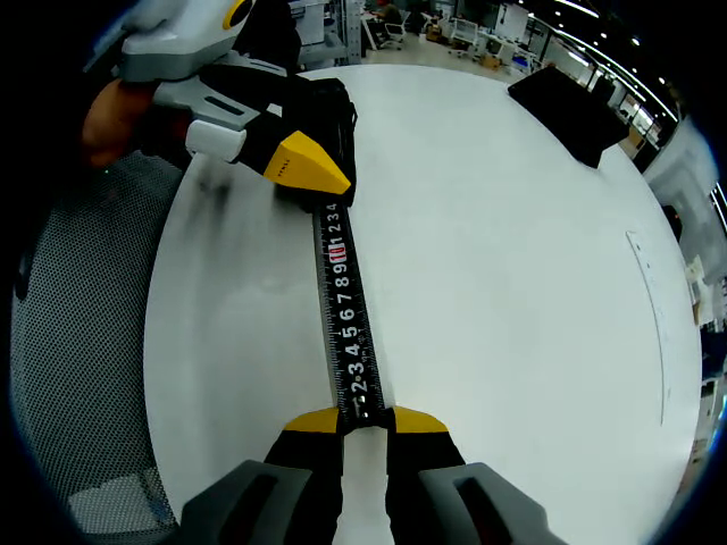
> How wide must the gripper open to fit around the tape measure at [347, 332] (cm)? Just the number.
2.4
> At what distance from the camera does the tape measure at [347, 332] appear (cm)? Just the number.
12.3
